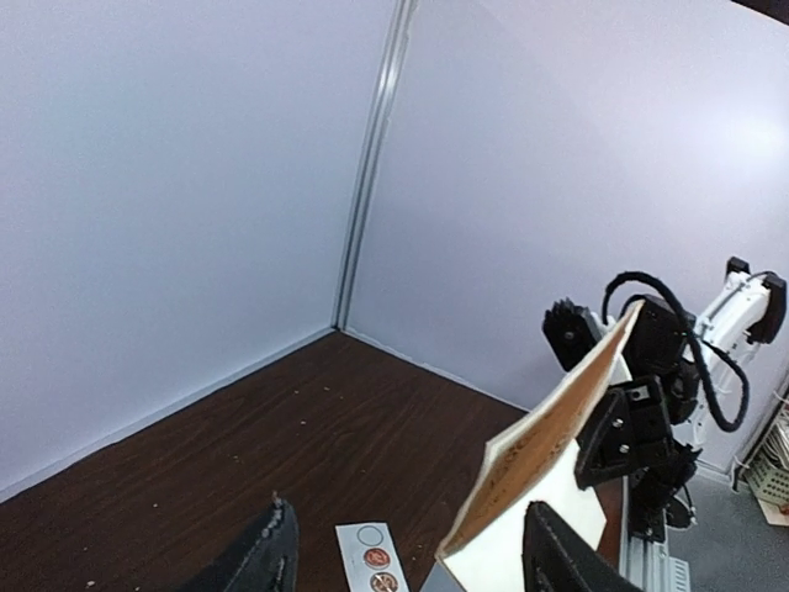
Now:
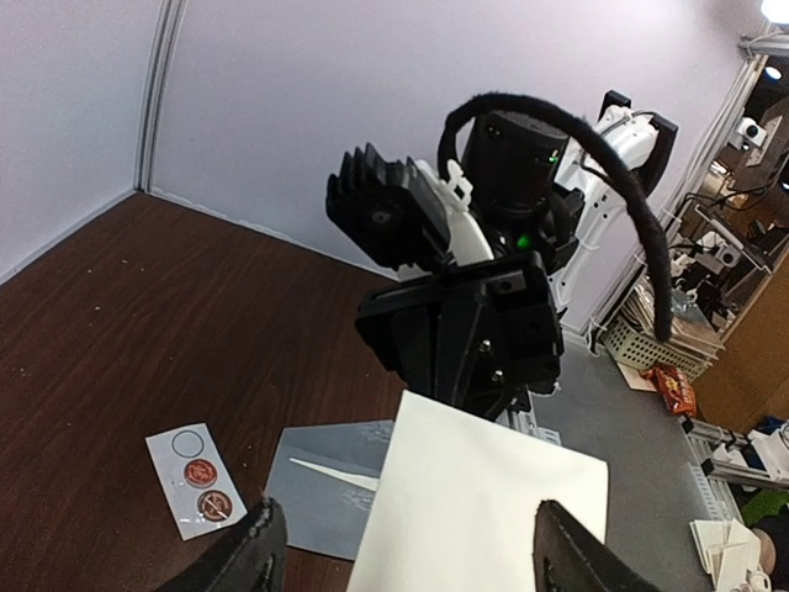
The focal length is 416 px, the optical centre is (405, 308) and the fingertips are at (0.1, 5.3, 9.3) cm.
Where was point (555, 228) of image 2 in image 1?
[682, 389]
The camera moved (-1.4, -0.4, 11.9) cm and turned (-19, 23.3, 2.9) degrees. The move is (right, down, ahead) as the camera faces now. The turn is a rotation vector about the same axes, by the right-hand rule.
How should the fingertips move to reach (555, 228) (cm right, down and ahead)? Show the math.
Same point in image 1: (682, 389)
Lens distortion: too large to triangulate
Depth ≈ 28.3 cm
Right of the camera ≈ 10.8 cm
Down from the camera ≈ -5.8 cm
From the fingertips = (right, down, depth) - fingertips = (10.8, -5.8, 28.3) - (0.1, 5.3, 9.3) = (10.7, -11.1, 19.0) cm
Between the fingers? no
